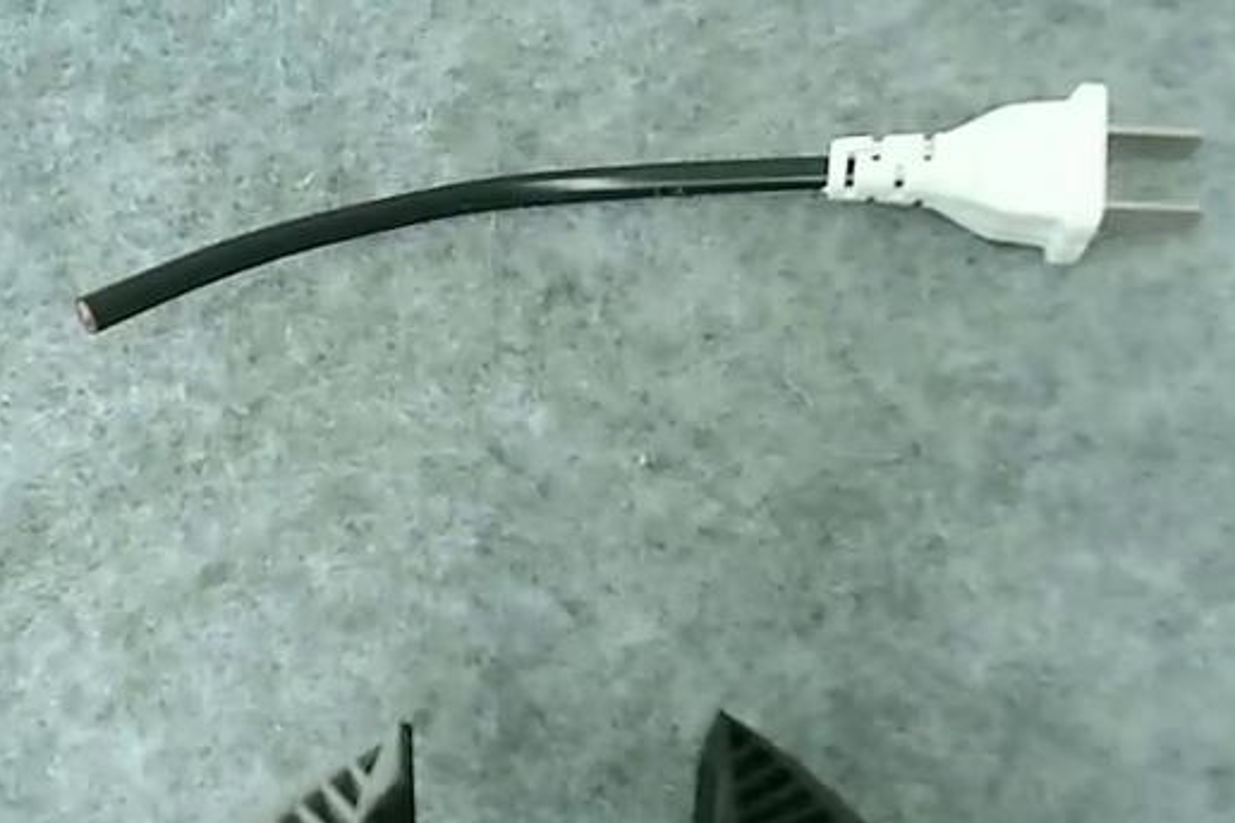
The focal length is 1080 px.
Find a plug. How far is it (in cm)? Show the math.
Pixel: (1020, 173)
Opposite edges: (1000, 107), (1031, 245)
Span in pixels = sqrt((1031 - 1000)**2 + (245 - 107)**2) = 141 px
Real span ~ 2.1 cm
Distance = focal length * real span / span in pixels = 1080 * 2.1 / 141 = 16.1 cm
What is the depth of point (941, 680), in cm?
14.9
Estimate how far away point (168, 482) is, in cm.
17.8
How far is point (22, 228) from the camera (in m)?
0.20
